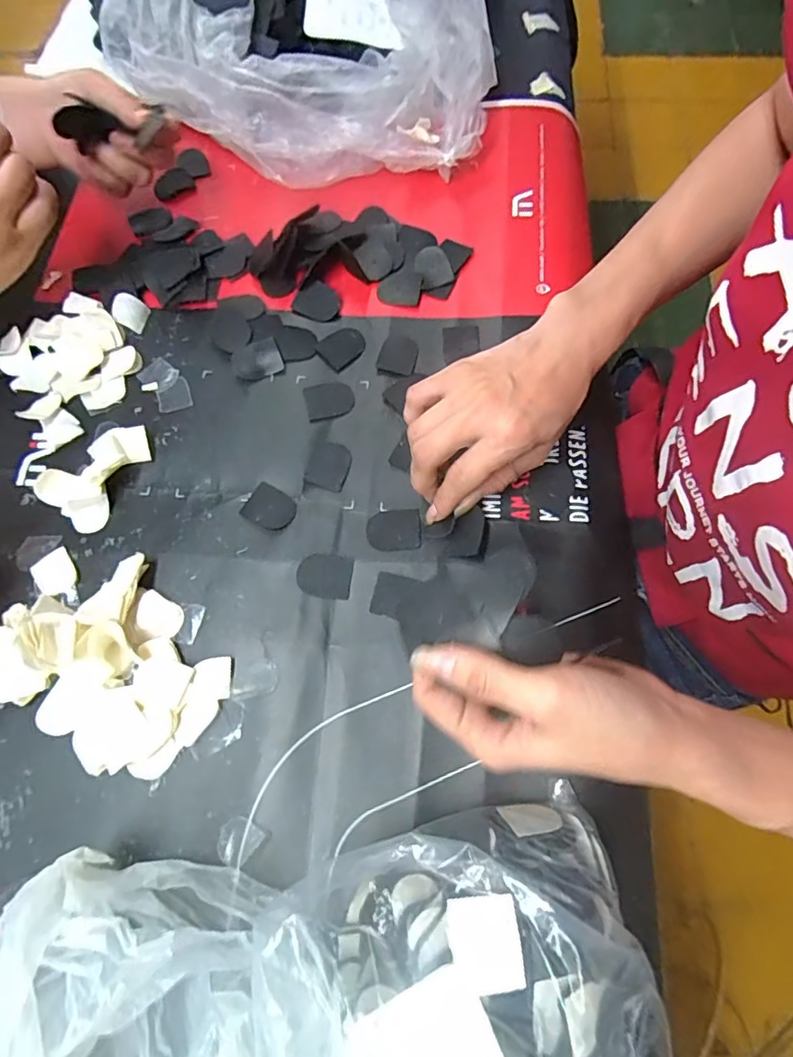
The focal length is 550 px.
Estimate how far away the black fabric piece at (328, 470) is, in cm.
37.6
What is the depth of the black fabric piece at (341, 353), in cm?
41.1
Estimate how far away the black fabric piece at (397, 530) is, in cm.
35.7
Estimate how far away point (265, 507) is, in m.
0.362
